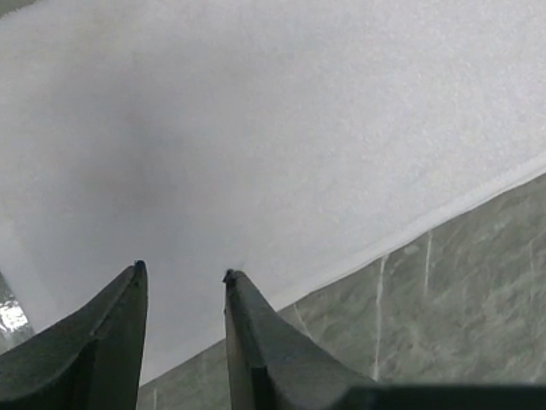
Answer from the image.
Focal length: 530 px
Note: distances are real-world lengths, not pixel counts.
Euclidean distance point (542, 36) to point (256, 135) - 169 millimetres
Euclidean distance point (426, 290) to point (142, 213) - 172 millimetres
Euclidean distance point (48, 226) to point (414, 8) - 206 millimetres
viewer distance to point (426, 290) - 318 millimetres
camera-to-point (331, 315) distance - 298 millimetres
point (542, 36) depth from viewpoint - 305 millimetres
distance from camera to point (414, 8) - 275 millimetres
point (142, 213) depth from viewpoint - 243 millimetres
